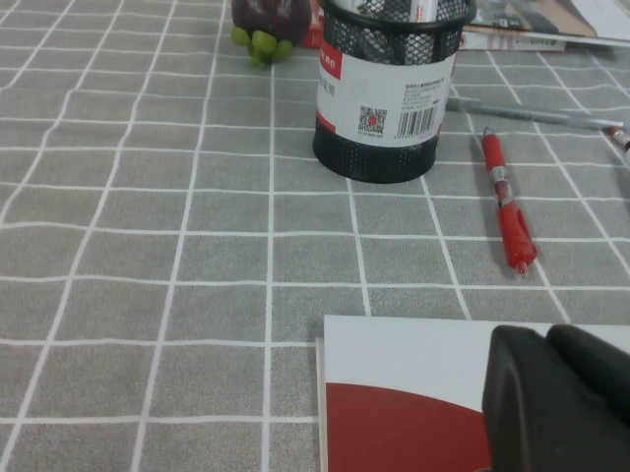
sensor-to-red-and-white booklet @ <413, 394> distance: 25.2 cm
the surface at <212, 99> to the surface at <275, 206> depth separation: 9.4 cm
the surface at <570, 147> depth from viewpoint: 42.0 cm
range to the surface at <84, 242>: 32.0 cm
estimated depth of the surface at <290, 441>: 23.7 cm
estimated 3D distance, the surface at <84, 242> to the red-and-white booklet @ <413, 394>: 18.9 cm
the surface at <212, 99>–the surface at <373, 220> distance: 17.5 cm
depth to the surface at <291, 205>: 35.3 cm
